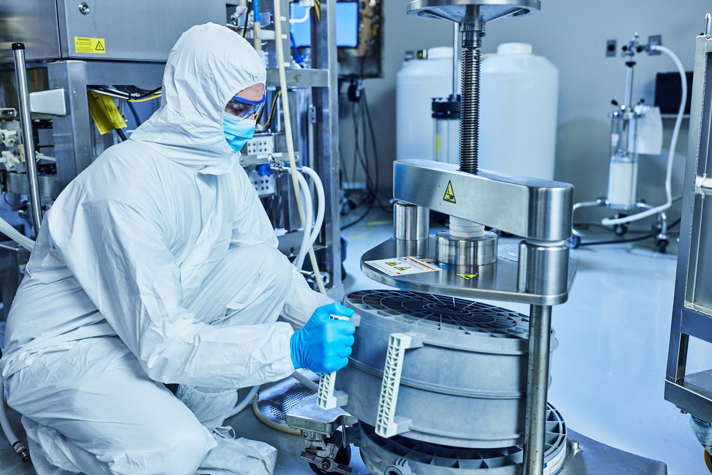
**Question:** the gray filter plate at (443,367), width
**Answer:** About 45 cm

**Question:** Which object has the greater depth, the gray filter plate at (443,367) or the safety glasses at (245,107)?
**Answer:** The safety glasses

